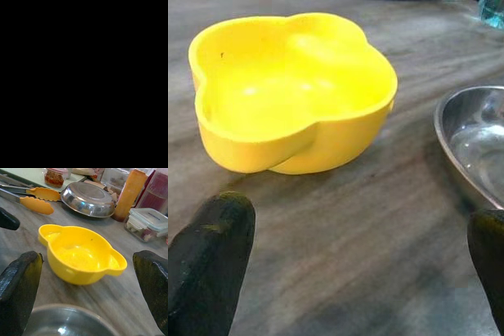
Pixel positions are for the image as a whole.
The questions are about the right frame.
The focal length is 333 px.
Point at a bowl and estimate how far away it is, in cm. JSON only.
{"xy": [290, 90], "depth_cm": 21.6}
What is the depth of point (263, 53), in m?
0.207
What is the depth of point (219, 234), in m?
0.072
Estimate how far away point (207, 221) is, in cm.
7.7
